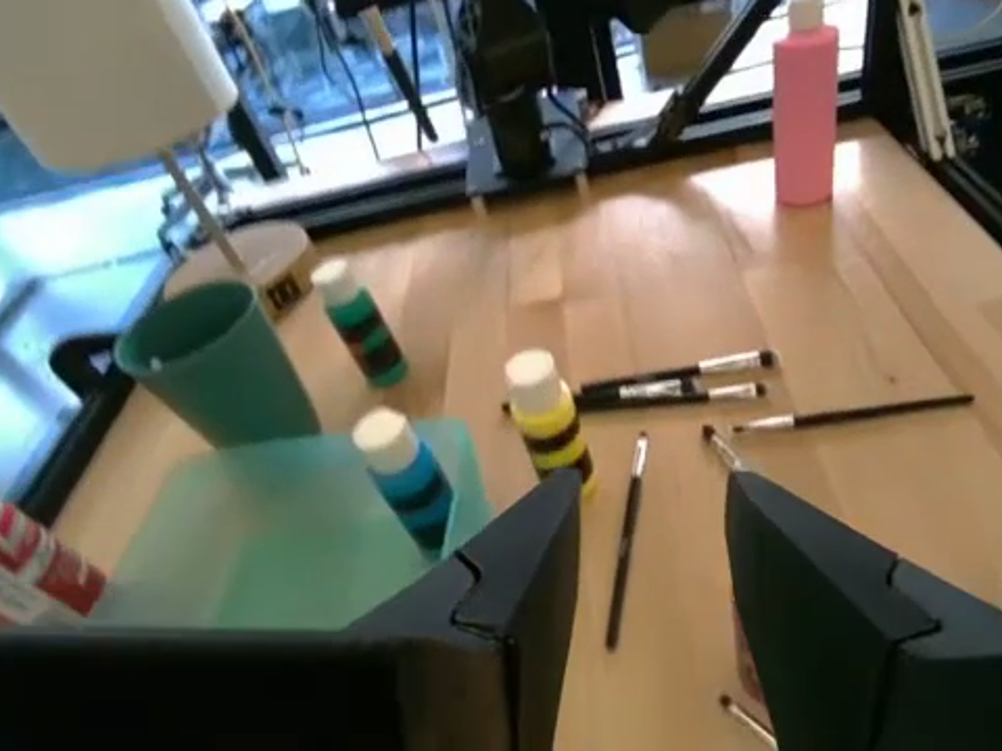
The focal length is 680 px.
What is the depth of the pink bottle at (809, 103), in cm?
50.7
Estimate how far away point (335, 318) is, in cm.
47.2
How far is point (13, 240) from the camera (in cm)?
311.2
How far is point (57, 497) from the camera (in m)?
0.49
